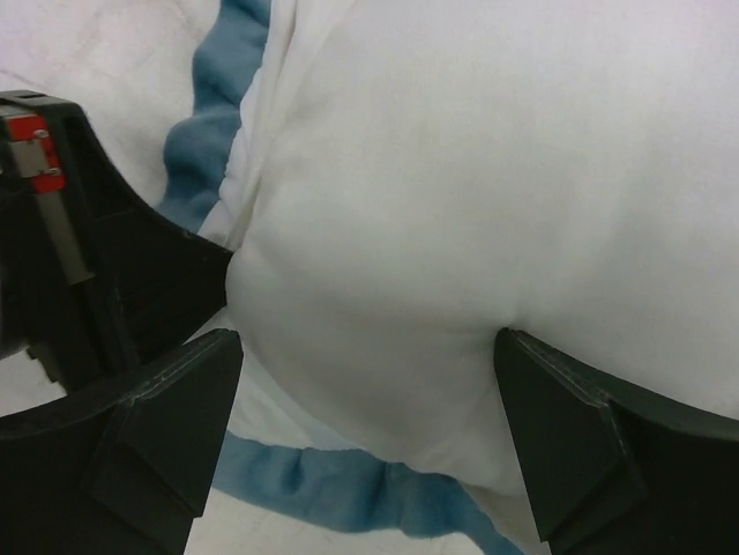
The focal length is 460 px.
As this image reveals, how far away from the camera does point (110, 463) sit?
3.02 inches

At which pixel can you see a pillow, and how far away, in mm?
(462,231), 135 mm

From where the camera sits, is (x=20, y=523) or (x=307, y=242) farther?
(x=307, y=242)

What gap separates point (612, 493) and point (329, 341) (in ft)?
0.314

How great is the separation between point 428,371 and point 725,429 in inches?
3.52

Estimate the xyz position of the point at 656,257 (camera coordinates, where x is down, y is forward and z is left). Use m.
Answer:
(-0.005, 0.121, -0.078)

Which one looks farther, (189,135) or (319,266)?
(189,135)

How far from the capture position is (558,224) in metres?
0.128

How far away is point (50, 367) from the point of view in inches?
5.43

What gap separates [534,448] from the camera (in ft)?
0.382

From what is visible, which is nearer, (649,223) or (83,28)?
(649,223)

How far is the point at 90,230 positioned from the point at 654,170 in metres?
0.162

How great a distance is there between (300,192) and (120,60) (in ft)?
0.574

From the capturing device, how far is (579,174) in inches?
4.93

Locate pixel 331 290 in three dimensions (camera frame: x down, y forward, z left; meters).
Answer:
(0.005, 0.147, 0.011)

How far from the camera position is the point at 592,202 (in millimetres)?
125

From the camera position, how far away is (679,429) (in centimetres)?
6.5

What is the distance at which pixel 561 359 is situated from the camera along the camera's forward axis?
110mm
